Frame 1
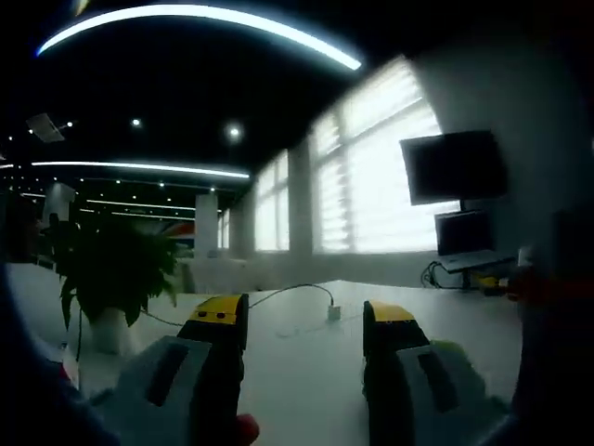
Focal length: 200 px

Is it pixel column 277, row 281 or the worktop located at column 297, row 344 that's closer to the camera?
The worktop located at column 297, row 344.

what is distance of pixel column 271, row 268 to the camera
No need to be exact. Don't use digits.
Three hundred forty centimetres.

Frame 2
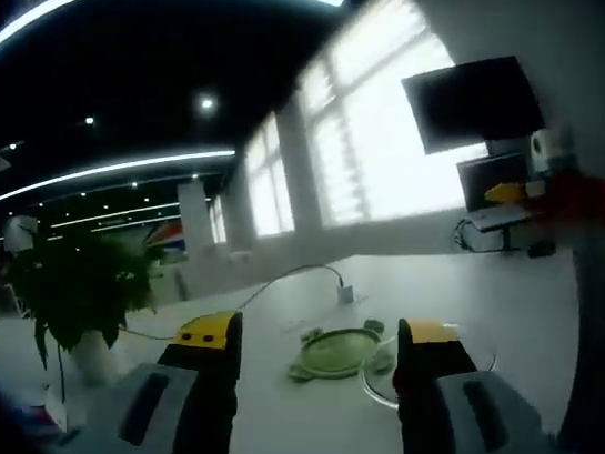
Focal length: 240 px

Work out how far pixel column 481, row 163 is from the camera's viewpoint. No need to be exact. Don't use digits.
Seventy-six centimetres.

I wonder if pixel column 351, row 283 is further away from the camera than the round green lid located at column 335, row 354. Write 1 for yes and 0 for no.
1

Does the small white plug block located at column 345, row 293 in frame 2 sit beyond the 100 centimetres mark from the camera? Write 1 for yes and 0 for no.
0

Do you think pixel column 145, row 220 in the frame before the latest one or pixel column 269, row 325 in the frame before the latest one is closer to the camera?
Pixel column 269, row 325 in the frame before the latest one.

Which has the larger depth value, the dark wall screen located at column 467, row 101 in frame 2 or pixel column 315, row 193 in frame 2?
Pixel column 315, row 193 in frame 2.

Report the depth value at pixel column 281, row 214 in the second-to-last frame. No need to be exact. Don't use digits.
Three hundred twenty-six centimetres.

